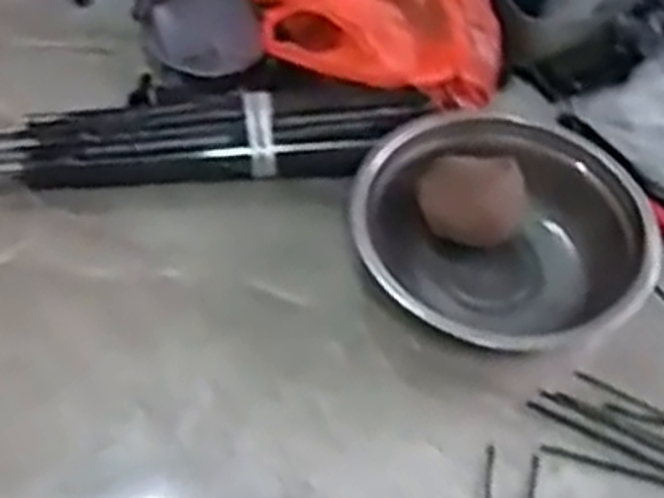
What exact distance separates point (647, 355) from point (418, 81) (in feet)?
0.837

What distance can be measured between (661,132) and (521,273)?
0.162 meters

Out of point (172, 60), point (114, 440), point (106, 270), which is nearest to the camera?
point (114, 440)

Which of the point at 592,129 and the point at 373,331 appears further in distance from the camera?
the point at 592,129

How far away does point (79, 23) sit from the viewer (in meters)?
0.929

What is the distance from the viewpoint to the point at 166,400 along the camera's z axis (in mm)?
713

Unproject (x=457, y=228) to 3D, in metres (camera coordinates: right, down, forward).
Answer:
(0.089, -0.014, 0.786)

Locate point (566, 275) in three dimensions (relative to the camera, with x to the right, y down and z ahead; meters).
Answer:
(0.167, 0.019, 0.789)

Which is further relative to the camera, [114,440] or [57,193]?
[57,193]

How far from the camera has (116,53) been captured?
90.7 cm

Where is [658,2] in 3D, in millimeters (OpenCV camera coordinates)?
(268, -203, 903)

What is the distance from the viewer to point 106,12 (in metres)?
0.935

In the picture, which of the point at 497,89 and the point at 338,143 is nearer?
the point at 338,143

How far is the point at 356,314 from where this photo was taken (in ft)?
2.494

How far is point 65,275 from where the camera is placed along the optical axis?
77.9 cm

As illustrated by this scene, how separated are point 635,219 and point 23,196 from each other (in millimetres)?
443

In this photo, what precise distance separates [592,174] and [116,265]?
1.128 ft

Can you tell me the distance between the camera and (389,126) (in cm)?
82.0

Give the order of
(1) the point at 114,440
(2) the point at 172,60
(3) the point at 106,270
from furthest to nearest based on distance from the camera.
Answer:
1. (2) the point at 172,60
2. (3) the point at 106,270
3. (1) the point at 114,440

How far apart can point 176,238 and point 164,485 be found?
0.193 m

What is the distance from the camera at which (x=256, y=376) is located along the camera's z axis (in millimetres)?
726

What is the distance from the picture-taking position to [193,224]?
0.806 m

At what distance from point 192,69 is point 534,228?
1.006 ft
